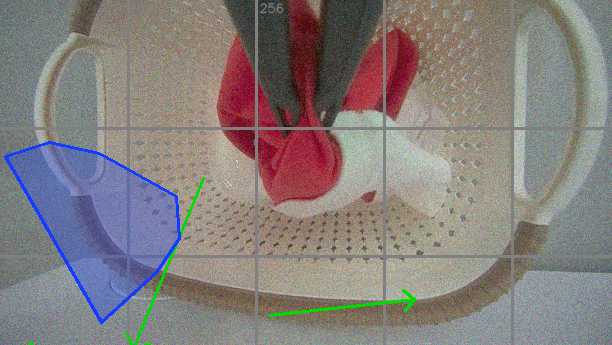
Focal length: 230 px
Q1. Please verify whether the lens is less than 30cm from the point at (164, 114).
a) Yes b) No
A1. a)

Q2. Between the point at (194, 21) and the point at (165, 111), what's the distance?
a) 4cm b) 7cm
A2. b)

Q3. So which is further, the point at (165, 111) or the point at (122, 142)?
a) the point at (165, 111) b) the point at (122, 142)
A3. a)

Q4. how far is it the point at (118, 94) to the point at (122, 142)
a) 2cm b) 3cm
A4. b)

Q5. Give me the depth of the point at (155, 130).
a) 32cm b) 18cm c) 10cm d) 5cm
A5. b)

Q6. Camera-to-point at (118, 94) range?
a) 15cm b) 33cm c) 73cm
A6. a)

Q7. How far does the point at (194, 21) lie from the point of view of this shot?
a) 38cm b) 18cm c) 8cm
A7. b)

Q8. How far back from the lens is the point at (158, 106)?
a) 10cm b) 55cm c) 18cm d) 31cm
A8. c)

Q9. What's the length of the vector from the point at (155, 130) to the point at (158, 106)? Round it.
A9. 2cm

